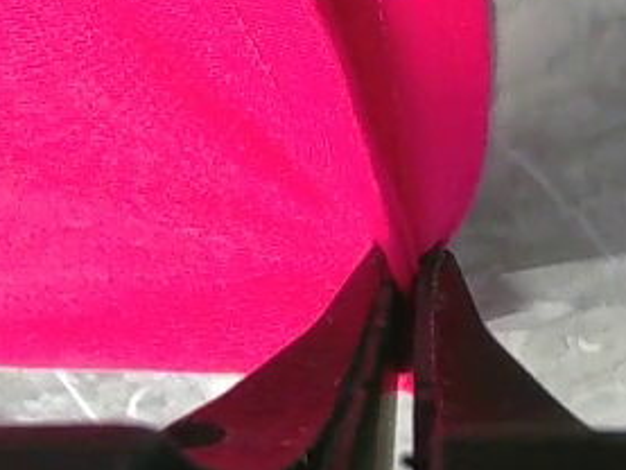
<question>Estimate how far from the lens the surface at (267,163) is.</question>
<answer>14.1 centimeters.</answer>
<question>Order the surface at (566,346) and the surface at (548,32) by distance to the camera: which is closest?</question>
<answer>The surface at (548,32).</answer>
<question>farther from camera: the surface at (44,199) or the surface at (224,134)?</question>
<answer>The surface at (44,199).</answer>
<question>For this image, determine the depth of the surface at (475,260).</question>
<answer>14.6 centimeters.</answer>
<question>What distance is the surface at (68,186) from the camera at?</question>
<answer>16.1 centimeters.</answer>
